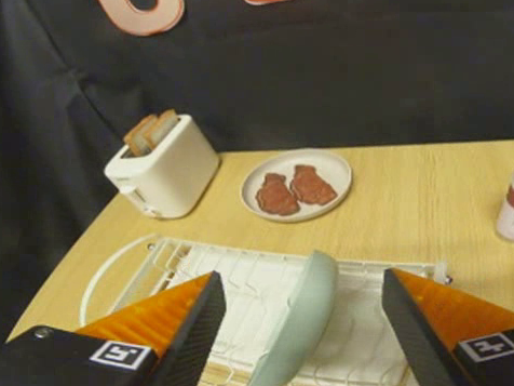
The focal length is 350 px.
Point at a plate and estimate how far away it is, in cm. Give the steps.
Position in the image: (334, 170)
Opposite edges: (243, 201), (351, 170)
Size in pixels = sqrt((351 - 243)**2 + (201 - 170)**2) = 112 px
Real size ~ 20.0 cm
Depth = focal length * real size / size in pixels = 350 * 20.0 / 112 = 62.5 cm
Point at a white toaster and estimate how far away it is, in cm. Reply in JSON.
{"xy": [161, 177], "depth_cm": 59.4}
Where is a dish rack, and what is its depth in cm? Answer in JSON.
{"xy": [352, 381], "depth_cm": 31.8}
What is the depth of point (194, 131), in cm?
67.4
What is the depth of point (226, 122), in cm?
80.6
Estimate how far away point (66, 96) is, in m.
0.862
